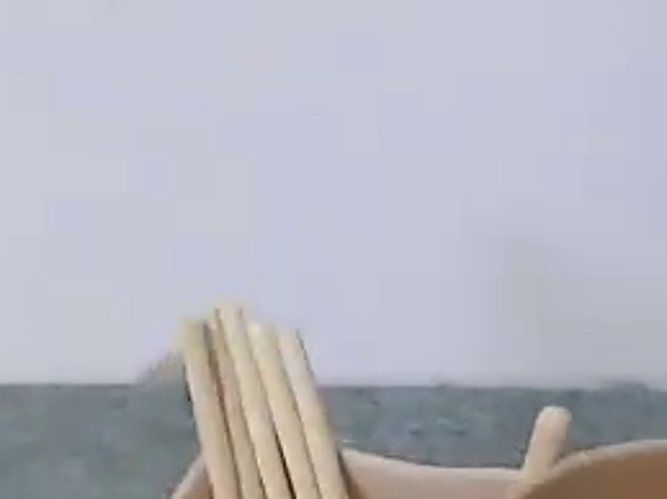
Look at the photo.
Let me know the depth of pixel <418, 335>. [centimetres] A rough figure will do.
Approx. 49 cm
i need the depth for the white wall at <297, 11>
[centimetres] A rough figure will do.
Approx. 40 cm
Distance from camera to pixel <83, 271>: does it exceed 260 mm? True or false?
True
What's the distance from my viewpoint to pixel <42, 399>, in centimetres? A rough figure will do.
Approx. 52 cm
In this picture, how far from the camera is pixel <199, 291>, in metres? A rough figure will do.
Approx. 0.49 m
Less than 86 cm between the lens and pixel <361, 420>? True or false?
True
